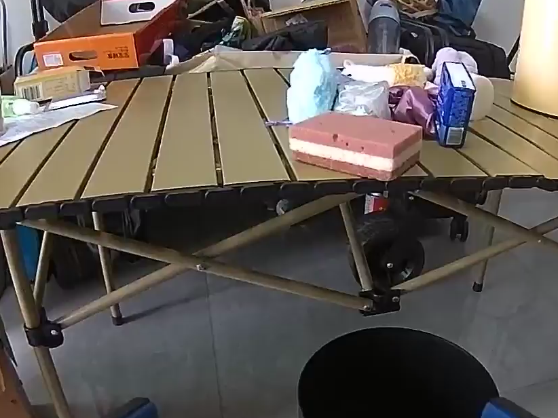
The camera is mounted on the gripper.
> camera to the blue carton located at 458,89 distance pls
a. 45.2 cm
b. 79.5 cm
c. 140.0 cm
a. 45.2 cm
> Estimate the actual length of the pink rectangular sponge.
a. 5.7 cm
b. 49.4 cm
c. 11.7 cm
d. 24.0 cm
c. 11.7 cm
